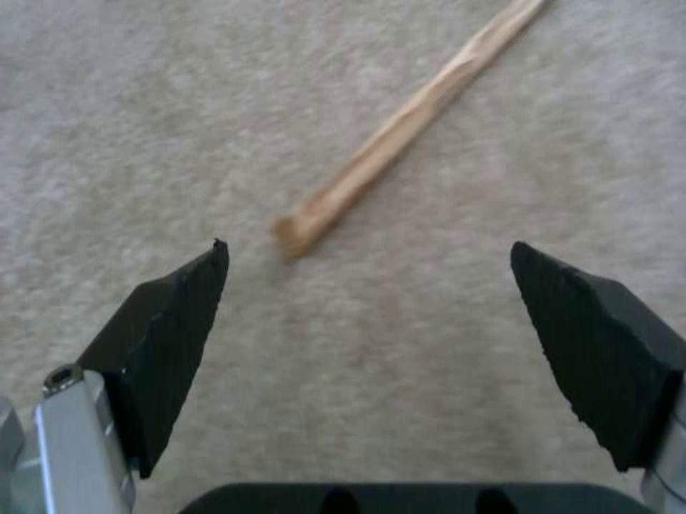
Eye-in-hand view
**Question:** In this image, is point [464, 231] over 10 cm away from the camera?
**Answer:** yes

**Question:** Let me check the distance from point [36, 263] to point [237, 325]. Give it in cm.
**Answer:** Just about 13.2 cm.

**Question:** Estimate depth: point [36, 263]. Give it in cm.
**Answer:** Approximately 19.6 cm.

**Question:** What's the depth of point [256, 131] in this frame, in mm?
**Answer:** Roughly 224 mm from the viewpoint.

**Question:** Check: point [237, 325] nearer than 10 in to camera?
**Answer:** yes

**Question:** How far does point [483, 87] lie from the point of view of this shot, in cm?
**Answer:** Its depth is about 21.4 cm.

